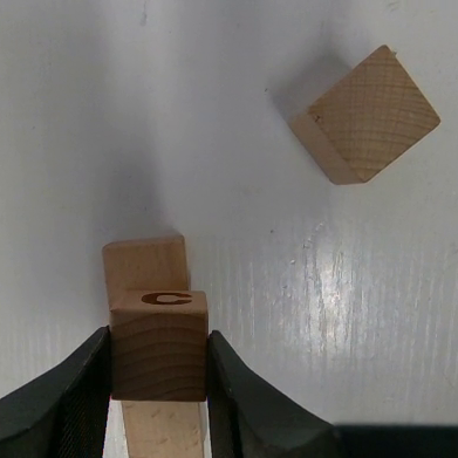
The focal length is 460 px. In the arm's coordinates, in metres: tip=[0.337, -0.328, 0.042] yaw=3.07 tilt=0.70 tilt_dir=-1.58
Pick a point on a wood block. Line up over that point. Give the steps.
Wood block: at (375, 114)
Going straight down, the gripper lands at: (159, 338)
Error right in the image ≈ 0.066 m
Error up in the image ≈ 0.071 m
Image right, in the arm's axes = (cos(yaw), sin(yaw)) = (cos(3.07), sin(3.07)) = (-0.997, 0.072)
Image up, in the arm's axes = (-sin(yaw), cos(yaw)) = (-0.072, -0.997)
Move = error right * image right + error up * image up = 0.066 * (-0.997, 0.072) + 0.071 * (-0.072, -0.997) = (-0.071, -0.066) m
New position = tip + move = (0.337, -0.328) + (-0.071, -0.066) = (0.266, -0.394) m
Length of the move = sqrt((-0.071)^2 + (-0.066)^2) = 0.097 m
Lined up to begin with (within 0.02 m)? 0.097 >= 0.02, so no
